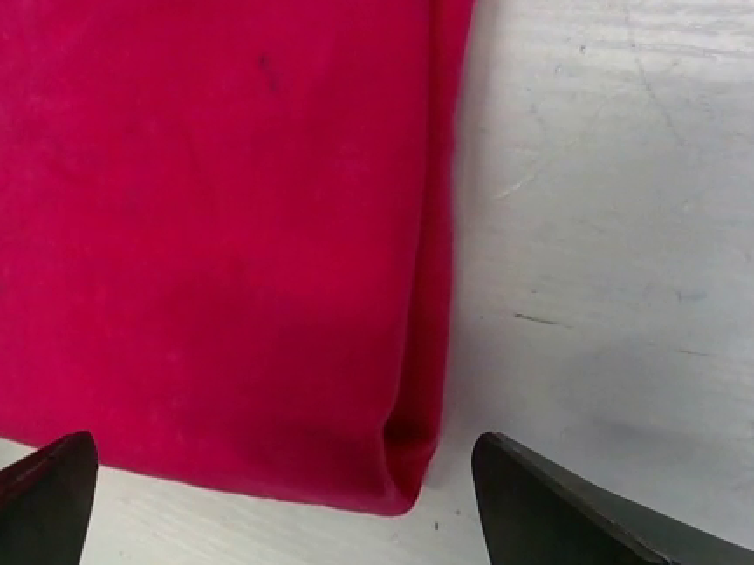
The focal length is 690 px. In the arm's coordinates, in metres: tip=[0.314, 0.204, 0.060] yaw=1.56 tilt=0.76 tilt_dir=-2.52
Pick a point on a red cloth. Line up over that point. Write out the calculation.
Red cloth: at (145, 164)
Where the gripper would land: (331, 415)
Gap right in the picture: about -0.058 m
Gap up in the picture: about 0.059 m
Picture right, in the arm's axes = (cos(yaw), sin(yaw)) = (cos(1.56), sin(1.56)) = (0.011, 1.000)
Picture up, in the arm's axes = (-sin(yaw), cos(yaw)) = (-1.000, 0.011)
Move = gap right * picture right + gap up * picture up = -0.058 * (0.011, 1.000) + 0.059 * (-1.000, 0.011) = (-0.060, -0.057) m
New position = tip + move = (0.314, 0.204) + (-0.060, -0.057) = (0.254, 0.147) m
Length of the move = sqrt((-0.060)^2 + (-0.057)^2) = 0.083 m
Lined up to begin with (within 0.02 m)? 0.083 >= 0.02, so no
